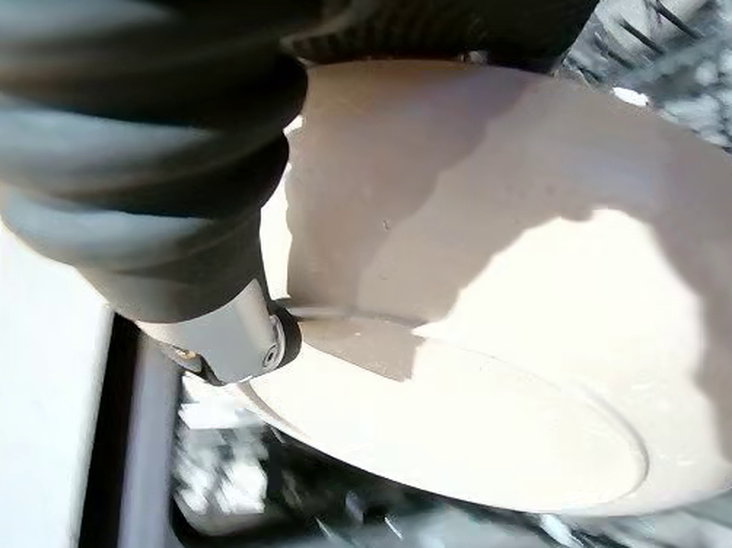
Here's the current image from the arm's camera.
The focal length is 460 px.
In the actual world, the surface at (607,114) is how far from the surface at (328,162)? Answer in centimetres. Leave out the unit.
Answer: 5.9
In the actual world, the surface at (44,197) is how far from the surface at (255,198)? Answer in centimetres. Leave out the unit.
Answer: 2.8
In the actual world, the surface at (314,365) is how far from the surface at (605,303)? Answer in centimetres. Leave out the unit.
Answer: 9.7
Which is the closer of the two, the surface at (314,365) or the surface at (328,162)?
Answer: surface at (328,162)
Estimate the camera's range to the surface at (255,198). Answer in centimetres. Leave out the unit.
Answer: 7.2
